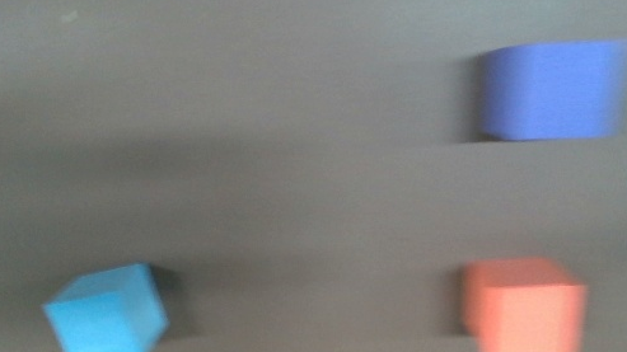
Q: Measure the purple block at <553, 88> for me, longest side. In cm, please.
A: 10.7 centimeters.
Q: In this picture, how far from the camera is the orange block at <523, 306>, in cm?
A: Around 36.5 centimeters.
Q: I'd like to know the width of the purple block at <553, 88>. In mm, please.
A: Probably around 59 millimeters.
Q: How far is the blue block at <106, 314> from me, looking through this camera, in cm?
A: Its depth is about 37.0 centimeters.
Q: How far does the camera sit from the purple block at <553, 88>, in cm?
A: Its depth is about 31.3 centimeters.
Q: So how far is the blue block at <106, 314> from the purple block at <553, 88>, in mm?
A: Around 351 millimeters.
